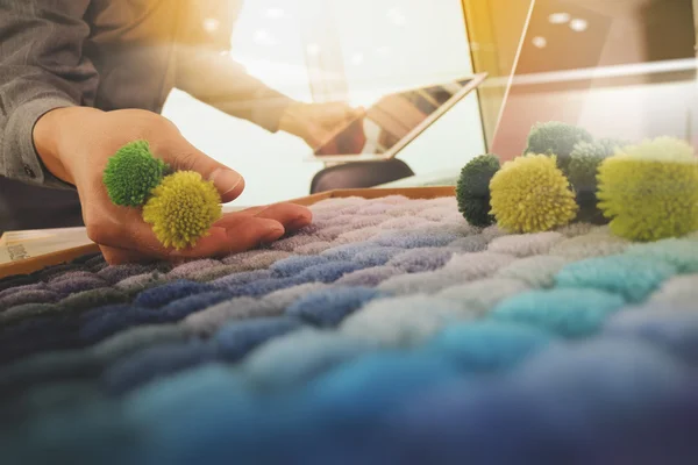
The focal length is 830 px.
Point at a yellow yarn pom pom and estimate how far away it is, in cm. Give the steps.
Pixel: (532, 195)
Edges: (490, 187), (576, 204)
Size in the image = √((576 − 490)² + (204 − 187)²) = 88 px
Actual size ≈ 5.3 cm
Depth = focal length × actual size ÷ size in the image = 830 × 5.3 ÷ 88 = 50.0 cm
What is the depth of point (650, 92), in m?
0.49
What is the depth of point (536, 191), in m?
0.50
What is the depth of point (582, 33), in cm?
56.0
